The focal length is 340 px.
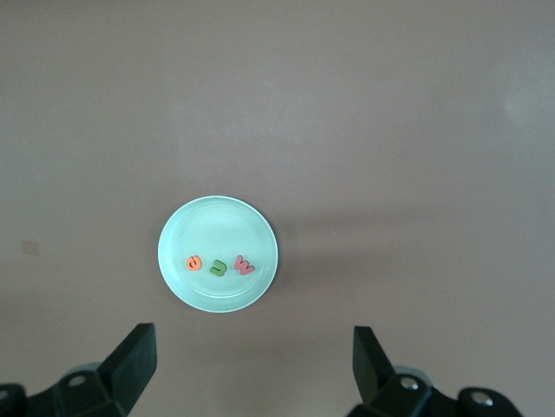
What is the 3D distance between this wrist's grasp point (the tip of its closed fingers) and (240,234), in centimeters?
40.9

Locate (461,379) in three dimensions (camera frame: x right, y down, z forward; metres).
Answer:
(0.330, 0.307, 0.603)

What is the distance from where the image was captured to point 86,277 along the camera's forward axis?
0.587 metres

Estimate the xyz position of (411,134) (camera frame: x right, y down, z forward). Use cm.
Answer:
(21.7, -12.4, 55.0)

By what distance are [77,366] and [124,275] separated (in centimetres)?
19.8

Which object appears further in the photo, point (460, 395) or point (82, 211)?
point (82, 211)

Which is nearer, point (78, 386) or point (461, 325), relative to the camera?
point (78, 386)

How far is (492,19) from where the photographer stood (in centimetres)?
52.6

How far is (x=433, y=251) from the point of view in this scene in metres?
0.574

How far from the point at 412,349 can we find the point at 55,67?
773 millimetres

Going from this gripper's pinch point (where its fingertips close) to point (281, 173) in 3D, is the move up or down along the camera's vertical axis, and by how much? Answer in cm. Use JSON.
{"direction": "up", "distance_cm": 12.1}

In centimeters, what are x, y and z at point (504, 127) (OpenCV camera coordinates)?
(36.9, -13.6, 54.7)

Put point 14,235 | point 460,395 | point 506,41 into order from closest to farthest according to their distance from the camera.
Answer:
point 460,395 → point 506,41 → point 14,235

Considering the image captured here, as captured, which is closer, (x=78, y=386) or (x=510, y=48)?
(x=78, y=386)

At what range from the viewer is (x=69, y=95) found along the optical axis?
0.547 metres

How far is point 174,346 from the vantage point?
0.602m

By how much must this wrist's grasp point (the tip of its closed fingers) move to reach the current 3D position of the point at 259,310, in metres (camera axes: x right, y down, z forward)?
(-0.024, 0.117, 0.427)

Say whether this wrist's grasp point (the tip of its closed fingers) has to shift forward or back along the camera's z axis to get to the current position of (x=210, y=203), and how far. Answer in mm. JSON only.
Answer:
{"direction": "forward", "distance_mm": 392}

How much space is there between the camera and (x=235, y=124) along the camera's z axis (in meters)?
0.551

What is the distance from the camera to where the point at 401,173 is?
55.8 centimetres

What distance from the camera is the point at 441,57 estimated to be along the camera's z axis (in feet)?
1.751

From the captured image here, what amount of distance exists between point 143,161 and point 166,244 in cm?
14.4

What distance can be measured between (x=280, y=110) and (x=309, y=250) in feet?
0.781

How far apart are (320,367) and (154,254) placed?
35.6 cm

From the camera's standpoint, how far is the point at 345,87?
54.1 centimetres

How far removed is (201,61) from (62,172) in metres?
0.301

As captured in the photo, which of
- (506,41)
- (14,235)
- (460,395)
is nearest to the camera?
(460,395)
